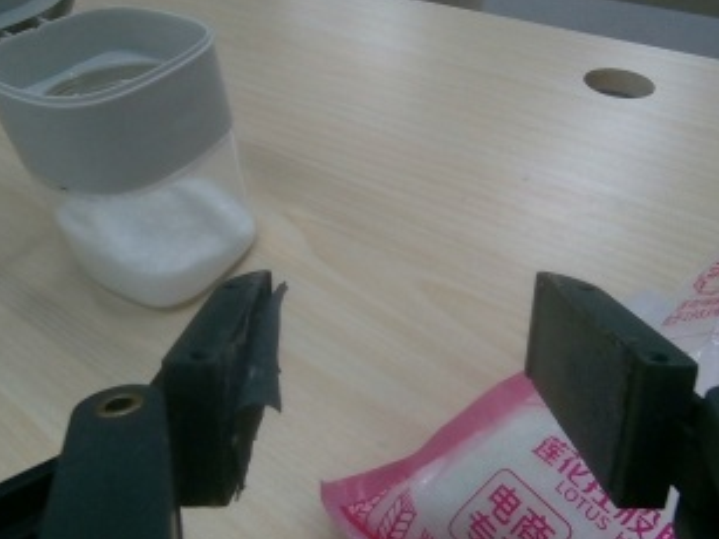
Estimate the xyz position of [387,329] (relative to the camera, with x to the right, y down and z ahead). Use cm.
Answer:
(1.2, 2.6, 22.4)

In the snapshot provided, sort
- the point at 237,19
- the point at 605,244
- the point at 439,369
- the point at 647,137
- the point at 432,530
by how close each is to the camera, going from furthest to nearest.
the point at 237,19, the point at 647,137, the point at 605,244, the point at 439,369, the point at 432,530

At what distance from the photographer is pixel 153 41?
214mm

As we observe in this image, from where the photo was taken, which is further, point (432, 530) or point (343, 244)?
point (343, 244)

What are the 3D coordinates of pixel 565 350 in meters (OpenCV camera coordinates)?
(0.036, 0.014, 0.088)

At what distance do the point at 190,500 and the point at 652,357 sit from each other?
6.7 cm

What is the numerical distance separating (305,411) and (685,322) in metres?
0.135

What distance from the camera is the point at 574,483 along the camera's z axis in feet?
0.408

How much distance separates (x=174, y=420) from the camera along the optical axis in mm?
68

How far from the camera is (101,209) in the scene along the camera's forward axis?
0.195m

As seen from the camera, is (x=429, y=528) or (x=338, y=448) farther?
(x=338, y=448)

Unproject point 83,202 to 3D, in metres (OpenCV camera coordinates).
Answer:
(-0.106, -0.026, 0.194)

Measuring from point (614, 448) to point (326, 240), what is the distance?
0.666 feet

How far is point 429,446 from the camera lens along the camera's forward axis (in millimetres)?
158

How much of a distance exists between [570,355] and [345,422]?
0.121 m

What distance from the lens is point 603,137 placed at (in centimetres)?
33.2

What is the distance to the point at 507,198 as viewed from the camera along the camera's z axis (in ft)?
0.943

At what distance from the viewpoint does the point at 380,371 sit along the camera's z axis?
208mm

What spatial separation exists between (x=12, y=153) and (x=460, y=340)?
314mm

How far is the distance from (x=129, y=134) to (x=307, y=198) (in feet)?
0.420

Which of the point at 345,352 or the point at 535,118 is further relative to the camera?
the point at 535,118

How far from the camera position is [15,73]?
0.619ft

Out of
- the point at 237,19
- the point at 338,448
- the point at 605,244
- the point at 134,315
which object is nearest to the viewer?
the point at 338,448
